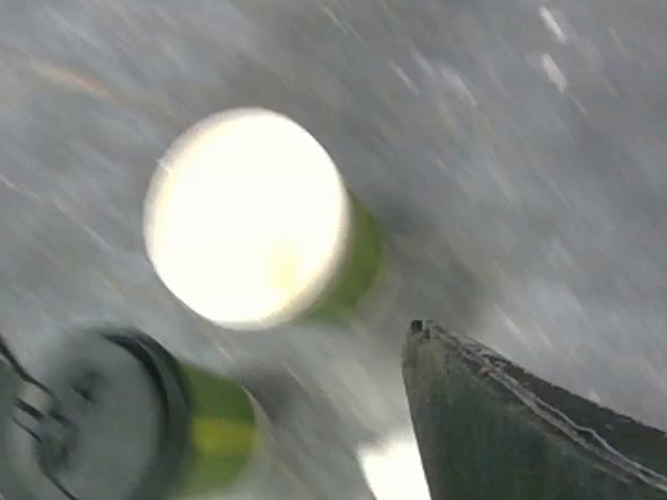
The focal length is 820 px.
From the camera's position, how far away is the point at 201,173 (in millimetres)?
355

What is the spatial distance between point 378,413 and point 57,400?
0.158m

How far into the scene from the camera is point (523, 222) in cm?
41.3

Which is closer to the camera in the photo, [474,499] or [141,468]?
[474,499]

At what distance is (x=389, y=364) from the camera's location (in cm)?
42.1

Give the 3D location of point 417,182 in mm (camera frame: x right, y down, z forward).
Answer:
(41, -35, 436)

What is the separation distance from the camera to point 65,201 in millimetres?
523

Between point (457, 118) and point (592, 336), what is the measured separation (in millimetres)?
126

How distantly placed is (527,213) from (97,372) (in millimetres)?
216

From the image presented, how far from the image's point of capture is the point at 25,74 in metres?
0.562

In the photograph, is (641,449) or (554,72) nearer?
(641,449)

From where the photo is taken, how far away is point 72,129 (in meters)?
0.533

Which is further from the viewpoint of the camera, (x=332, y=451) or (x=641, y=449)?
(x=332, y=451)

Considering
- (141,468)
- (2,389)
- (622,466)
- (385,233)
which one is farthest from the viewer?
(2,389)

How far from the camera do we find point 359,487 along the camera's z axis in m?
0.413

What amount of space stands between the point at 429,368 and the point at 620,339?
0.889 feet

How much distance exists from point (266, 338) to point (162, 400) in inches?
4.83

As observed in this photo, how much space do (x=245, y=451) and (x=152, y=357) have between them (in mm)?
90

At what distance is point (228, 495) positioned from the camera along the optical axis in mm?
436

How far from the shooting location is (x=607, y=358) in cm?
38.7

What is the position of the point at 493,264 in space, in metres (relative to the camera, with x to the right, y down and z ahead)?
(0.074, 0.007, 0.414)

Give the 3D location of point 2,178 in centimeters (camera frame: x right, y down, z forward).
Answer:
(-23.3, -5.0, 54.7)

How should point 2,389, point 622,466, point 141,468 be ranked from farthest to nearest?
point 2,389, point 141,468, point 622,466
